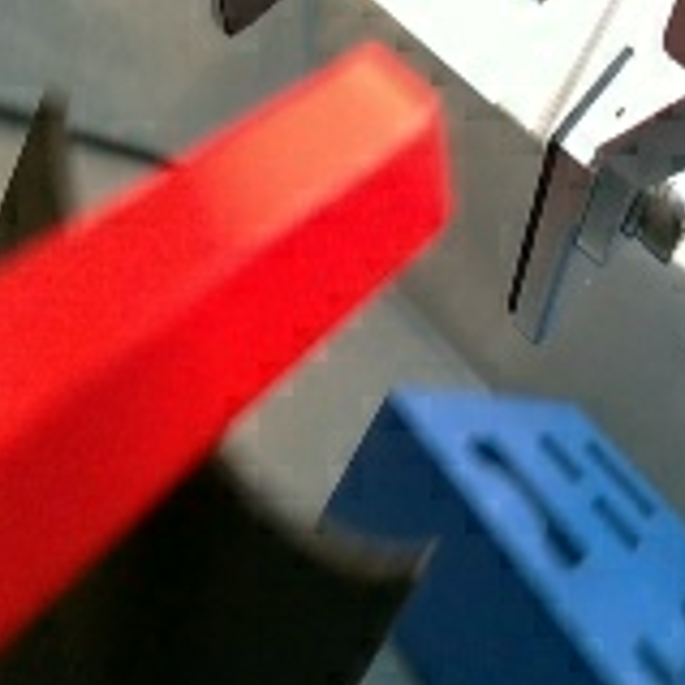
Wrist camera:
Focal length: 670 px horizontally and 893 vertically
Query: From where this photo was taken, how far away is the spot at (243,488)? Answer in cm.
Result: around 13.4 centimetres
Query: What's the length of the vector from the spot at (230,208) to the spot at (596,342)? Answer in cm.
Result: around 44.9 centimetres
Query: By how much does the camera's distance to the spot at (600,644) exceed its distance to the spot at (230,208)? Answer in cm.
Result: around 9.3 centimetres
